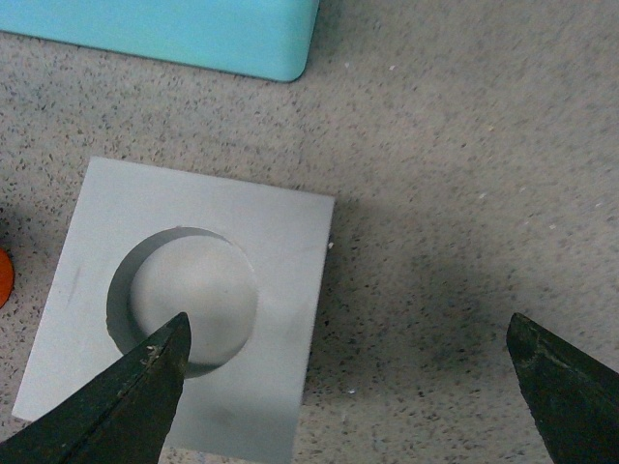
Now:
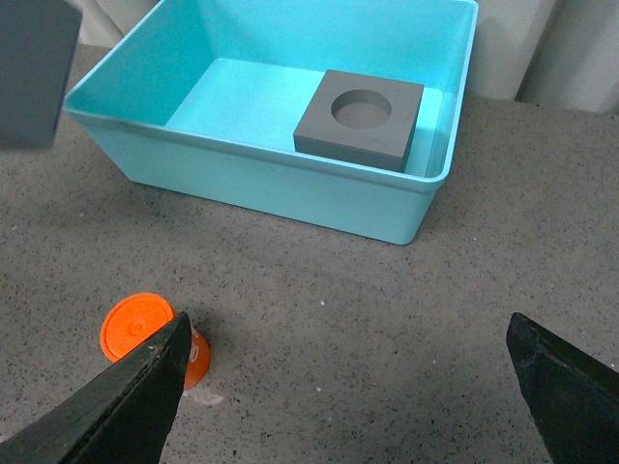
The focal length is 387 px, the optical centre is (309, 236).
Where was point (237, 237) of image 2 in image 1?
[36, 88]
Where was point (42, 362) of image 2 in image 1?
out of view
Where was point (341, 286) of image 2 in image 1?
[200, 152]
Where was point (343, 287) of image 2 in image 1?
[203, 153]
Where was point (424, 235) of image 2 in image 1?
[319, 65]
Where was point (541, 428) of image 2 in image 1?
on the gripper
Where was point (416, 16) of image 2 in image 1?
out of view
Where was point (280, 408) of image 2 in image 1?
hidden
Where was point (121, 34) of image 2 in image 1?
out of view
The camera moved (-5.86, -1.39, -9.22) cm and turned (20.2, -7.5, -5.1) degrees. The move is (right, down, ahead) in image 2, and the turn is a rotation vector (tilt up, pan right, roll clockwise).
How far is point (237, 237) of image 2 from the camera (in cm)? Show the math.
Match in image 1: (36, 88)
Lens distortion: small
Without the rotation = (36, 88) rotated by (-20.2, 7.5, 5.1) degrees = (128, 218)
Parallax in x = 128 - 237 = -109 px
Pixels from centre = 128 - 309 = -181 px
Depth = (focal length × move right - pixels from centre × move ahead) / parallax = (387 × (-5.86) - (-181) × (-9.22)) / (-109) = (-2267.82 - 1668.82) / (-109) = -3936.64 / (-109) = 36.1 cm
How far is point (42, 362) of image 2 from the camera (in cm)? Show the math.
Match in image 1: out of view, so can't triangulate
Depth ≈ 30.6 cm
